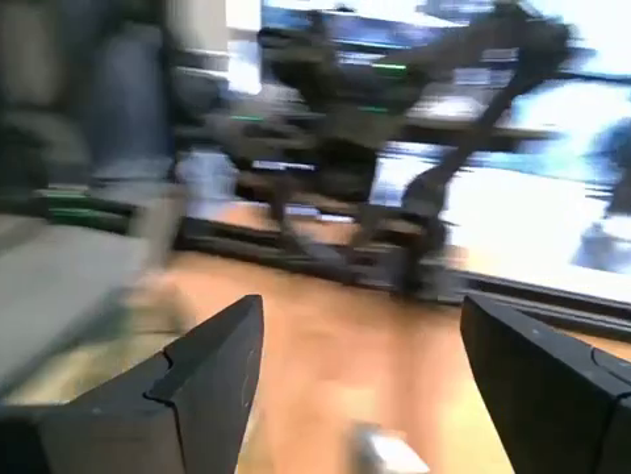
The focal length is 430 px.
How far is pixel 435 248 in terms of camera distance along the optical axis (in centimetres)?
57.2

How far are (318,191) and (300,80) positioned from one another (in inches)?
3.86

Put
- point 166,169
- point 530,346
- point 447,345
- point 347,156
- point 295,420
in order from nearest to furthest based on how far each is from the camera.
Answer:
point 530,346 → point 347,156 → point 295,420 → point 447,345 → point 166,169

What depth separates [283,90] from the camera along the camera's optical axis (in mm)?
378

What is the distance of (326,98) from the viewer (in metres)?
0.382

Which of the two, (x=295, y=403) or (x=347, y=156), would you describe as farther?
(x=295, y=403)

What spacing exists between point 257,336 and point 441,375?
0.439 meters

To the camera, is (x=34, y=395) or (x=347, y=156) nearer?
(x=347, y=156)

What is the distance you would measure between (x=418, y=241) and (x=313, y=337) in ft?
0.619

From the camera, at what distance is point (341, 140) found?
346mm

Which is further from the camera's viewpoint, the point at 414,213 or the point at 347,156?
the point at 414,213

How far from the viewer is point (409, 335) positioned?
540 millimetres

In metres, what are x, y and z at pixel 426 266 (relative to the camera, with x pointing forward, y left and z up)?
(0.589, -0.156, -0.041)

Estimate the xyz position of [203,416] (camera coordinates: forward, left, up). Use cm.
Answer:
(6.8, 1.8, -2.8)

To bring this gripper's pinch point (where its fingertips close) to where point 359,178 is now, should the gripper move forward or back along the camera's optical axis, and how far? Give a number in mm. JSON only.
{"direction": "forward", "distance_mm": 262}

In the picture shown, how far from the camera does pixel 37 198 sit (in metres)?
0.705

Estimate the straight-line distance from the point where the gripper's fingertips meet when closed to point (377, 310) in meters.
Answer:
0.484

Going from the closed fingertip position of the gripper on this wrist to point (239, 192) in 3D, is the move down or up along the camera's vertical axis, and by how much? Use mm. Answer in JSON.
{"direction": "up", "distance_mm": 58}

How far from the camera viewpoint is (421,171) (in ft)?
1.810

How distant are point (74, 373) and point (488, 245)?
641mm

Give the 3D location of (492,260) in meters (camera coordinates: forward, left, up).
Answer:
(0.698, -0.295, -0.038)

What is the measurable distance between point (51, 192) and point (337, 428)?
1.980 feet

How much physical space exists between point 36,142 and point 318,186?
52.9 cm

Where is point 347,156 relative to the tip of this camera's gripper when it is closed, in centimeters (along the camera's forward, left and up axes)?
(25.2, -1.3, 8.7)

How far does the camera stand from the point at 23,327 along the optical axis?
50.6 cm

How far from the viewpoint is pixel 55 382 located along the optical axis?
17.30 inches

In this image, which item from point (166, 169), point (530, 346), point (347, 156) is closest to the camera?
point (530, 346)
